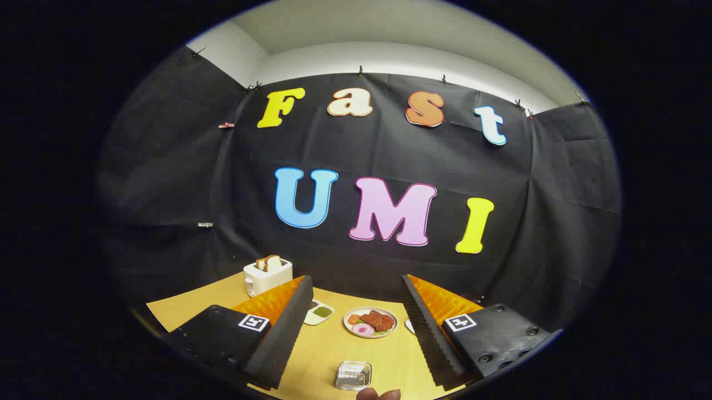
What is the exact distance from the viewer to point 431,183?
29.83 inches

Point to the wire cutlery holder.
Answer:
(353,375)

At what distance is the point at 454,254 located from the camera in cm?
74.7

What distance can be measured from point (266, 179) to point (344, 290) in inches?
30.73

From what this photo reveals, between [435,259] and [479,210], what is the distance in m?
0.337

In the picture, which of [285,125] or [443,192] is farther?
[285,125]

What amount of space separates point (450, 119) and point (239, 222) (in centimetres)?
134.1

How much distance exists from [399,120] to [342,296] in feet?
3.290

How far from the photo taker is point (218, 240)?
0.927m

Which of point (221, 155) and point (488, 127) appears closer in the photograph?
point (488, 127)

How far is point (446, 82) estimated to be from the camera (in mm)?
712

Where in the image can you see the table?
(328, 350)

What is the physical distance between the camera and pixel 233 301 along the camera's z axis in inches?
20.22

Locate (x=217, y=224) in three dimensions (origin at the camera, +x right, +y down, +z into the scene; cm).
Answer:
(-92.6, 12.6, 91.7)

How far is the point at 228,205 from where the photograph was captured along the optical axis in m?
0.918

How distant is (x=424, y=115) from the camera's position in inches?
29.58

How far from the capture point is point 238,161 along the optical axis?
0.917 metres

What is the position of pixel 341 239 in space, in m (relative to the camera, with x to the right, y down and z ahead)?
(-0.085, 0.171, 0.824)
